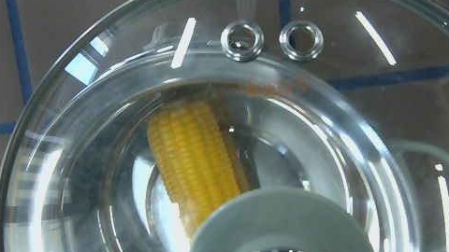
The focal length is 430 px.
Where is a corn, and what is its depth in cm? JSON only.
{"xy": [192, 153], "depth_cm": 27.3}
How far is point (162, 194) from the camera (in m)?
0.275
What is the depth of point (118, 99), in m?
0.225
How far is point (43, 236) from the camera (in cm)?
21.6
